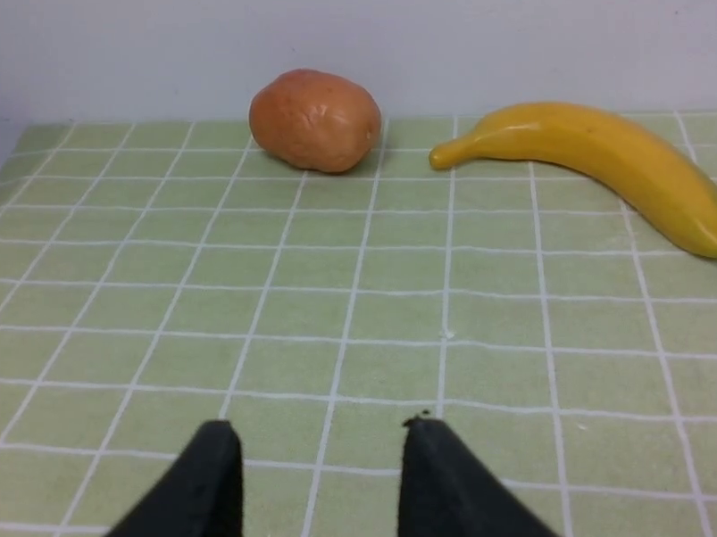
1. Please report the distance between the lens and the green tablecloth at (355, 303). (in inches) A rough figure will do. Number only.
16
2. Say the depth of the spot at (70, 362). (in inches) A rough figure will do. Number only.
15
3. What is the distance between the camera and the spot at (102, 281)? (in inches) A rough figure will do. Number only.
17
